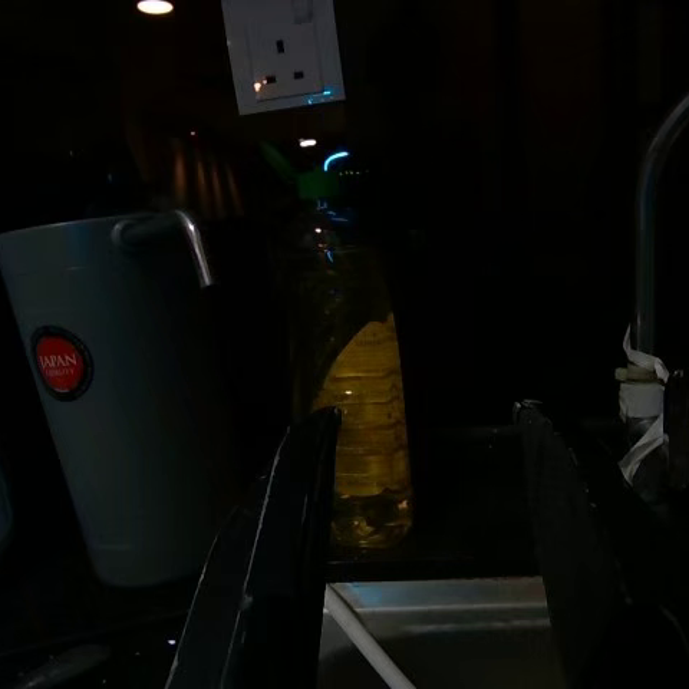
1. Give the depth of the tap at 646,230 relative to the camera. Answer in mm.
364 mm.
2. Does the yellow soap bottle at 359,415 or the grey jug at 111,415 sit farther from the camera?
The yellow soap bottle.
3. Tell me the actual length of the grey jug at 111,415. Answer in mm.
235 mm.
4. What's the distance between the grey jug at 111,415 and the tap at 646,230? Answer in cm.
35.4 cm.
